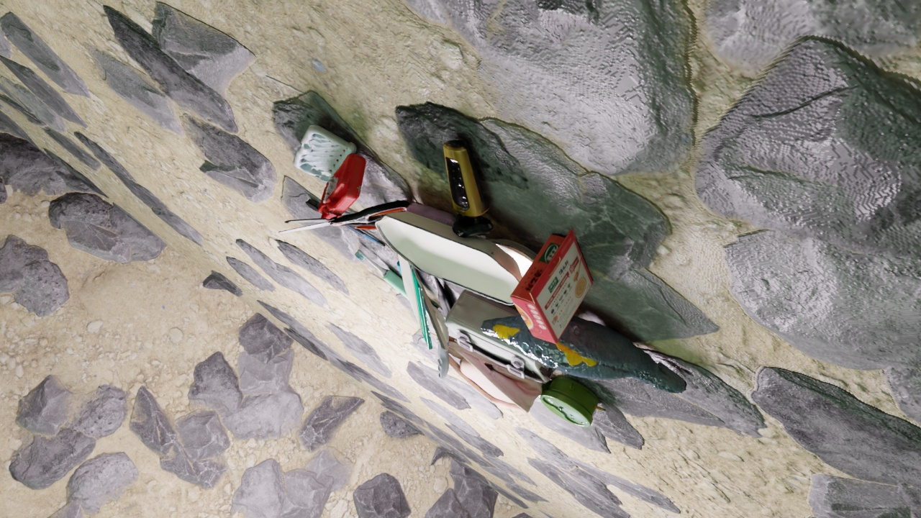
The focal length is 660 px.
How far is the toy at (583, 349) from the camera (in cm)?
105.8
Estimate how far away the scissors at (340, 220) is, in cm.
110.9
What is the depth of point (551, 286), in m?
0.886
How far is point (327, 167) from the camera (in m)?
1.035
